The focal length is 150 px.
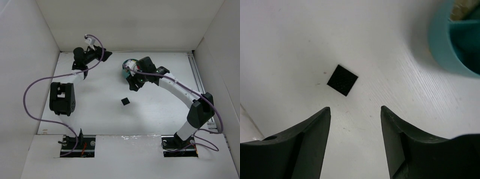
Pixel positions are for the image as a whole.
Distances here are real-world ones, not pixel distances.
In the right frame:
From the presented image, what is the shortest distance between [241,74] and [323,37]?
0.666ft

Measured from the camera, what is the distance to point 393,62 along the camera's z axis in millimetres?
286

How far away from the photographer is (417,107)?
0.29 metres

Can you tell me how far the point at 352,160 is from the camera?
1.076ft

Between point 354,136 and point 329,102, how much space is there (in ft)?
0.29

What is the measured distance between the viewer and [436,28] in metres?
0.21

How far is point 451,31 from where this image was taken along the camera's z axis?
0.22m

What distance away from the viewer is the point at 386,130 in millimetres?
117

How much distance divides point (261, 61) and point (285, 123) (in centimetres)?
14.5

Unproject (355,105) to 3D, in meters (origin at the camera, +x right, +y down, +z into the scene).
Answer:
(-0.011, 0.032, 0.308)

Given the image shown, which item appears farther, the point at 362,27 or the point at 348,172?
the point at 348,172

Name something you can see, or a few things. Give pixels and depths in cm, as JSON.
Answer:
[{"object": "black brick", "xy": [342, 80], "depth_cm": 29.9}, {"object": "table", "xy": [295, 45], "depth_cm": 30.0}, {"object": "teal dish", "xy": [442, 45], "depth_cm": 20.1}]

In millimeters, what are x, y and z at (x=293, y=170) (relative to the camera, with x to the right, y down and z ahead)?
(-32, 38, 69)

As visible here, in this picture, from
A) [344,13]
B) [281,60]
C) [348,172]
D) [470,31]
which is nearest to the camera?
[470,31]

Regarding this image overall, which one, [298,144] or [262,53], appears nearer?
[298,144]

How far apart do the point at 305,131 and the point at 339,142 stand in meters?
0.26

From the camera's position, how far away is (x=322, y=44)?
0.29 metres

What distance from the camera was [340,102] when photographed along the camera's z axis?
0.31 meters
